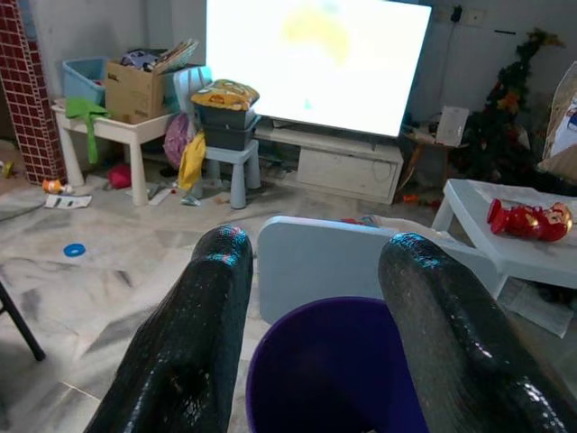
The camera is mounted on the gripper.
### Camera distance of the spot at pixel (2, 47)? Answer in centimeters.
Around 146.2 centimeters

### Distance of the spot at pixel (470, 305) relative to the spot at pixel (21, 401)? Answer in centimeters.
Around 113.3 centimeters

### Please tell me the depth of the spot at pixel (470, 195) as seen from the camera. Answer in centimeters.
Around 113.0 centimeters

